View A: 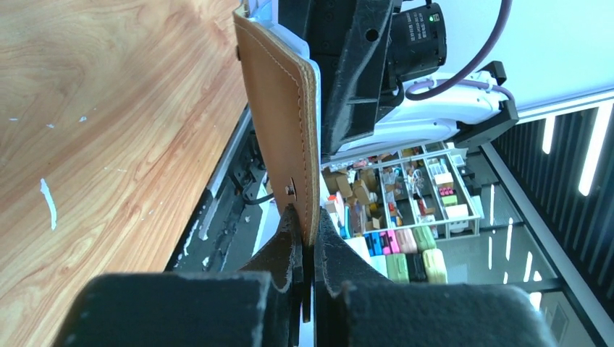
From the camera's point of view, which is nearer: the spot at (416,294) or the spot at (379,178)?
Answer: the spot at (416,294)
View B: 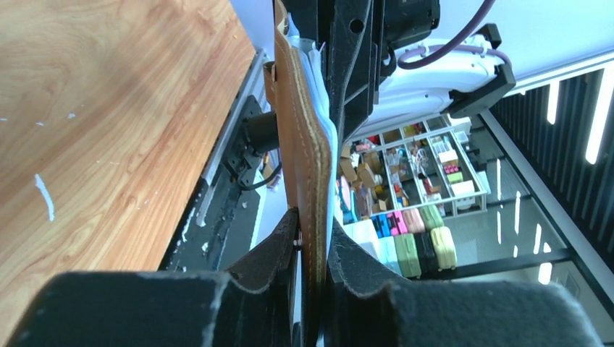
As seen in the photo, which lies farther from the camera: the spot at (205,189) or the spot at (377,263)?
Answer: the spot at (205,189)
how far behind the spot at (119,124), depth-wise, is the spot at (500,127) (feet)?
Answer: approx. 15 ft
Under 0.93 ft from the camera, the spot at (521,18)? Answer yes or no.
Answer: no
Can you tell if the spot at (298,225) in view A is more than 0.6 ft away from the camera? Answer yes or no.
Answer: no
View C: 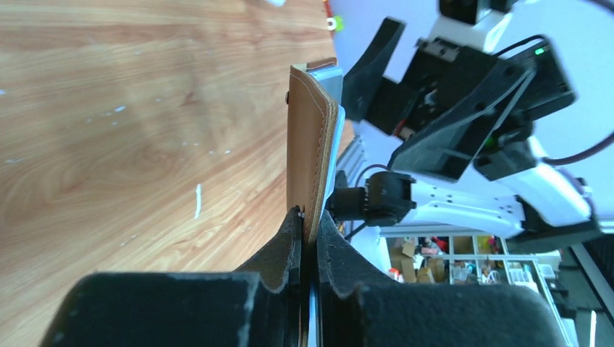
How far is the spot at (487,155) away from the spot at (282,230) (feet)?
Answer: approx. 1 ft
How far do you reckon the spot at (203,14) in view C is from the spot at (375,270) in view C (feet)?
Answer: approx. 1 ft
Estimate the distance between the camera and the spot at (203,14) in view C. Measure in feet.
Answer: approx. 1 ft
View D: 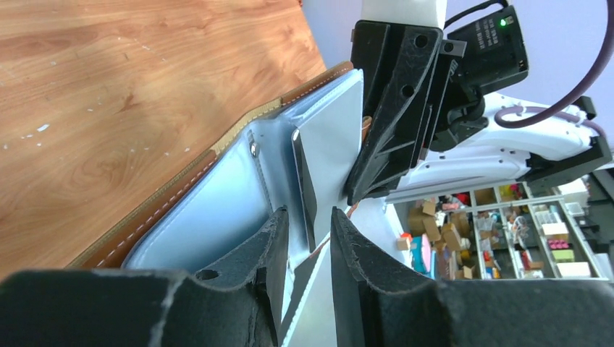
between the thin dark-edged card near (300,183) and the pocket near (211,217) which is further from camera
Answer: the thin dark-edged card
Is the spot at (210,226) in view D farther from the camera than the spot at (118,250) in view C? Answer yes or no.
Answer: no
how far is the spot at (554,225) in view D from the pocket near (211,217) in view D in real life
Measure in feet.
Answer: approx. 17 ft
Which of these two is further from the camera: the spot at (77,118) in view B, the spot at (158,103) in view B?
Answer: the spot at (158,103) in view B
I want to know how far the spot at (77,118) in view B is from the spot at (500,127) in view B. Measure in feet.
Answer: approx. 18 ft
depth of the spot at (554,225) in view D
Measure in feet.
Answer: approx. 14 ft
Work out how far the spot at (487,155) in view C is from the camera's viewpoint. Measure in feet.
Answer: approx. 1 ft
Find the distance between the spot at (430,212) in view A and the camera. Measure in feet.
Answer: approx. 15 ft
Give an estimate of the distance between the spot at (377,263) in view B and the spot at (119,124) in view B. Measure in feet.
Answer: approx. 1 ft
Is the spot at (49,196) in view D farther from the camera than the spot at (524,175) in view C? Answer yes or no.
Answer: no
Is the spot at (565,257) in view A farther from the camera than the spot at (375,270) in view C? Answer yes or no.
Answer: yes
